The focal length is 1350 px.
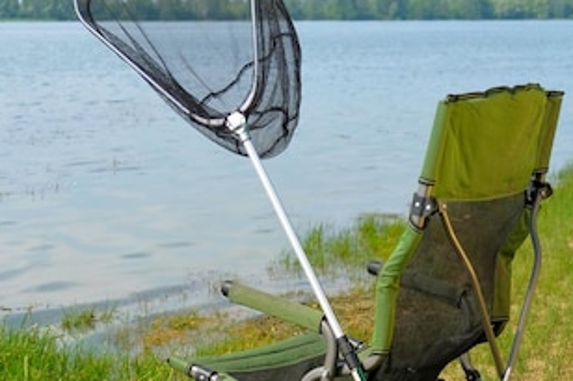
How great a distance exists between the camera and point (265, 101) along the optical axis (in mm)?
4360

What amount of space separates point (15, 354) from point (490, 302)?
9.64 ft

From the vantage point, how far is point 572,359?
6.33 meters

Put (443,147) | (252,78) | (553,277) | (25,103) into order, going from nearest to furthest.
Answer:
(443,147)
(252,78)
(553,277)
(25,103)

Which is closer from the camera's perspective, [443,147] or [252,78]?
[443,147]

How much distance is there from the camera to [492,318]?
13.0 ft

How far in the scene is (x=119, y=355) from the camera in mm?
7177

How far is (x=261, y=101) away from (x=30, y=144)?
18.2 m

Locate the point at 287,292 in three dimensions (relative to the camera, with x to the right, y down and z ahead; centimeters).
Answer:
(1, 77, 1018)

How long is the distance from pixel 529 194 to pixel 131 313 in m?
5.92

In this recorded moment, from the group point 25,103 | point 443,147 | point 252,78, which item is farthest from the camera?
point 25,103

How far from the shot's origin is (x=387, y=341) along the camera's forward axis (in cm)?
352

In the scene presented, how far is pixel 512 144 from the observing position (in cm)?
369

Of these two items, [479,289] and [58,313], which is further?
[58,313]

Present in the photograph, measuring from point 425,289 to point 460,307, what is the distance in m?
0.21

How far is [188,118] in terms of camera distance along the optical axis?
428 centimetres

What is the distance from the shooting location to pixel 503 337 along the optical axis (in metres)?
7.18

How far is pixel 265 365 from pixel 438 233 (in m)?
0.77

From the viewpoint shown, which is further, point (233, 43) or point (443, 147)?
point (233, 43)

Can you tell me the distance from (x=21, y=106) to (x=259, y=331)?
72.4 feet

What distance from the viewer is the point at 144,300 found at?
999 cm

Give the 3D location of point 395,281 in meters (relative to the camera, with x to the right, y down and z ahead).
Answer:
(0.28, 0.24, 3.49)

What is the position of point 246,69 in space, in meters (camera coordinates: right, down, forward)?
(-0.13, -0.39, 4.36)
